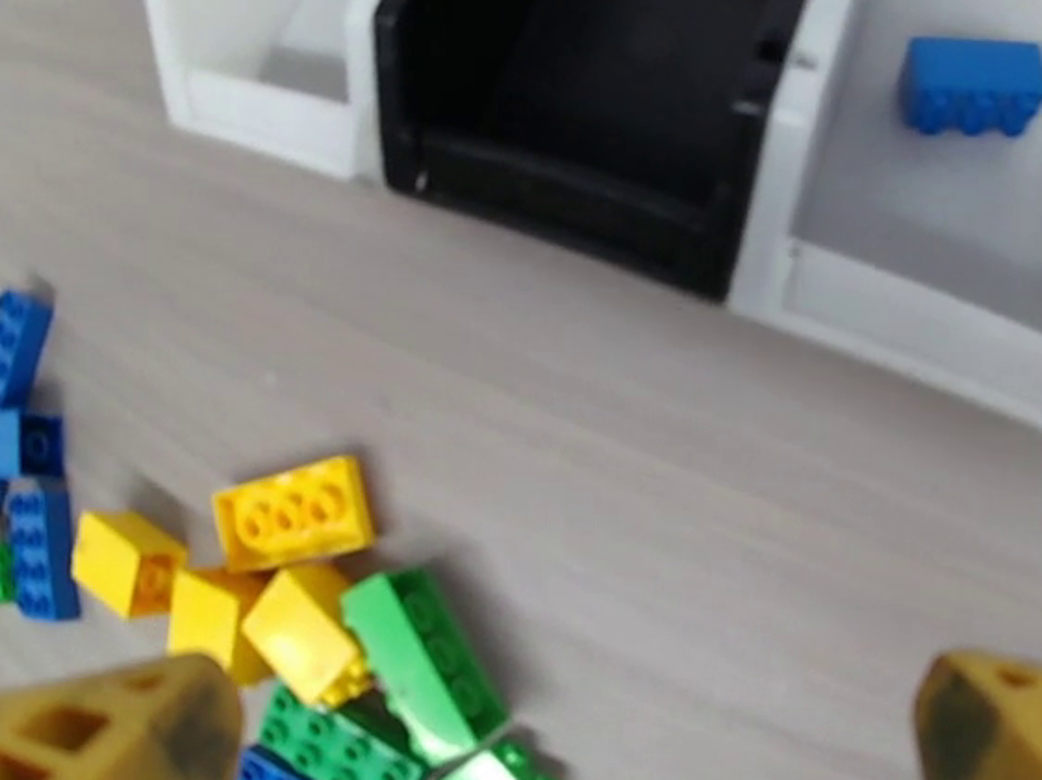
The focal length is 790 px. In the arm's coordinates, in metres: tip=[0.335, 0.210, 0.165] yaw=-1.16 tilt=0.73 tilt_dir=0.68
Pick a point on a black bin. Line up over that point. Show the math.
Black bin: pixel (614, 0)
Where the gripper would land: (710, 585)
Gap right in the picture ~ -0.026 m
Gap up in the picture ~ 0.211 m
Picture right, in the arm's axes = (cos(yaw), sin(yaw)) = (cos(-1.16), sin(-1.16)) = (0.399, -0.917)
Picture up, in the arm's axes = (-sin(yaw), cos(yaw)) = (0.917, 0.399)
Move = gap right * picture right + gap up * picture up = -0.026 * (0.399, -0.917) + 0.211 * (0.917, 0.399) = (0.183, 0.108) m
Target = tip + move = (0.335, 0.210) + (0.183, 0.108) = (0.518, 0.318) m
Length of the move = sqrt(0.183**2 + 0.108**2) = 0.212 m
Lined up before moving (within 0.02 m)? 0.212 >= 0.02, so no
